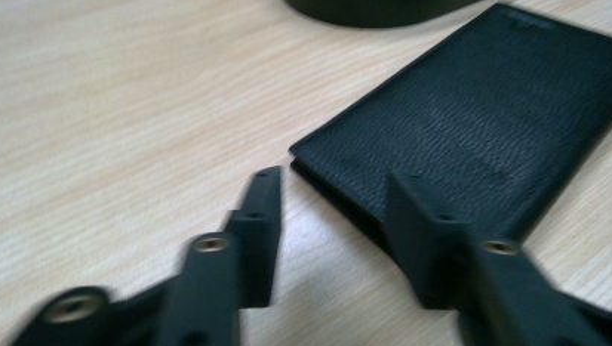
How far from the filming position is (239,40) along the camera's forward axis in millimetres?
227

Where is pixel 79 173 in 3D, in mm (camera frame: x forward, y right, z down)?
(159, -113, 0)

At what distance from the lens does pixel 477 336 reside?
2.47 inches

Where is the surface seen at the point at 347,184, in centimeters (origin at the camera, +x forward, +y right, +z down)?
(12.3, 1.6, 0.4)

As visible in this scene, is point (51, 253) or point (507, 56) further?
point (507, 56)

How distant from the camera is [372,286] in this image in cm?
12.1

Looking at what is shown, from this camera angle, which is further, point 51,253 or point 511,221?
point 51,253

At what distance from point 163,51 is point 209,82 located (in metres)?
0.053

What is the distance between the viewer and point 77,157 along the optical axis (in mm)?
165

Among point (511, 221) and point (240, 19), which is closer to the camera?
point (511, 221)

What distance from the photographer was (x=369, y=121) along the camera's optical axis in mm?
155

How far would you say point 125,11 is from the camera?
0.259 meters

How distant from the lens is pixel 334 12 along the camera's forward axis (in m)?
0.226

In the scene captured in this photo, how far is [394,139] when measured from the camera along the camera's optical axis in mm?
143

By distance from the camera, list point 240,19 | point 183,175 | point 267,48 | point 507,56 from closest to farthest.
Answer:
point 183,175
point 507,56
point 267,48
point 240,19

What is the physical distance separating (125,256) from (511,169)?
157 millimetres

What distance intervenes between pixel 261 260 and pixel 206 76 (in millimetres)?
159

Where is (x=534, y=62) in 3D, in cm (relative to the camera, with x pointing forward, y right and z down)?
(17.5, 12.5, -6.0)

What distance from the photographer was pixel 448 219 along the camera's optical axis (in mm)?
73

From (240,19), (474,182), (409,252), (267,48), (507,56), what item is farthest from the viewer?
(240,19)

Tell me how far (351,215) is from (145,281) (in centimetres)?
8.5

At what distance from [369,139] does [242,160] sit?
0.206ft

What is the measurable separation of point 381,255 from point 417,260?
0.168ft
